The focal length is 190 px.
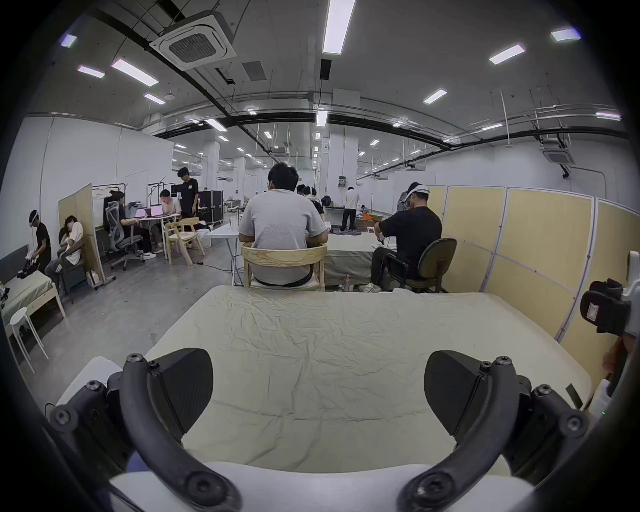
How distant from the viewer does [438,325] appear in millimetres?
754

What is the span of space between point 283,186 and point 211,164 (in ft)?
23.989

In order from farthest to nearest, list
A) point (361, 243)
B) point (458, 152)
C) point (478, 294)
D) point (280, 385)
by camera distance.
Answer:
point (458, 152), point (361, 243), point (478, 294), point (280, 385)

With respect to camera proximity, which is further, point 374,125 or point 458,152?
point 458,152

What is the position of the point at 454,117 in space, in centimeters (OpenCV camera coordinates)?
(538.4, -560.5, 497.0)

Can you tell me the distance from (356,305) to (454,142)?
8.254 m

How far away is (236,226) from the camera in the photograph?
154.0 cm

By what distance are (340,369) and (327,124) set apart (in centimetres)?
739.7

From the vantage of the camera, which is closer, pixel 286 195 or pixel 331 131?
pixel 286 195

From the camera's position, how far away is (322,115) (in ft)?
13.839

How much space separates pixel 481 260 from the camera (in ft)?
4.930

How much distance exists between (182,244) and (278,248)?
225.1cm

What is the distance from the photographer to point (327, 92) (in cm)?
517.6

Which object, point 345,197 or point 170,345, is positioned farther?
point 345,197

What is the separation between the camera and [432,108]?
16.184ft

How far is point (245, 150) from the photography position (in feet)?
22.312

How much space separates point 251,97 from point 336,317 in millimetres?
7241

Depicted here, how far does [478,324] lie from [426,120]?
27.734 feet

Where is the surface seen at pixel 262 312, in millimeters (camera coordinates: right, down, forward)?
(-263, 252, 817)

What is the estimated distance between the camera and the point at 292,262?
1.005 m

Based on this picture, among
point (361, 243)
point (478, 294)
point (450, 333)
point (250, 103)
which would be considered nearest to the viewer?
point (450, 333)

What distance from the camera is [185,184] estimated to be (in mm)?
2936

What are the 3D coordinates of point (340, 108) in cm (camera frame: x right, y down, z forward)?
(71.0, -514.1, 523.5)
